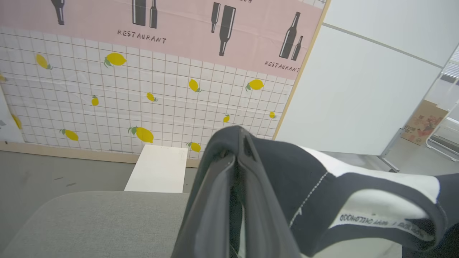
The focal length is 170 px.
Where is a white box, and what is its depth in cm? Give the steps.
Position in the image: (157, 168)
Endpoints: (134, 167), (184, 172)
Span in pixels = √((184 − 134)² + (172 − 167)²) = 50 px
Real span ≈ 21.8 cm
Depth = focal length × real span / span in pixels = 170 × 21.8 / 50 = 74.1 cm
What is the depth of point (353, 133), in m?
1.328
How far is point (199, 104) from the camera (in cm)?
80.9
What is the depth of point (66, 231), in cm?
31.7
